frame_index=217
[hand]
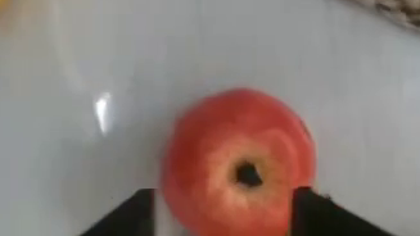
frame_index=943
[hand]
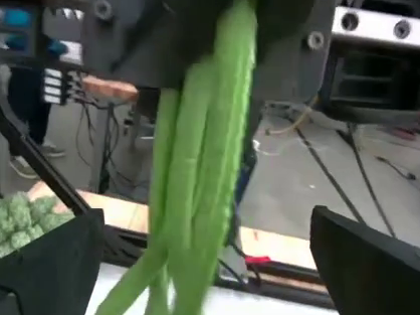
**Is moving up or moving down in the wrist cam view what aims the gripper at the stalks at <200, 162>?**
Up.

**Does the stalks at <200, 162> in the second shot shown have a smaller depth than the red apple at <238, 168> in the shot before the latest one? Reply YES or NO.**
YES.

